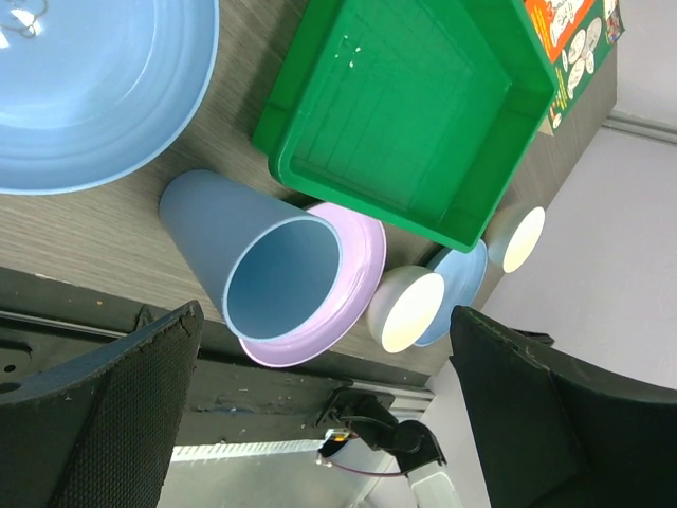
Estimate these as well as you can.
hey, could you tell me where the blue plastic cup is compared to the gripper's fingertips? i'd like x, y, z in cm, with the camera's axes being x right, y down, z forward.
=> (-5.2, -1.7, 16.2)
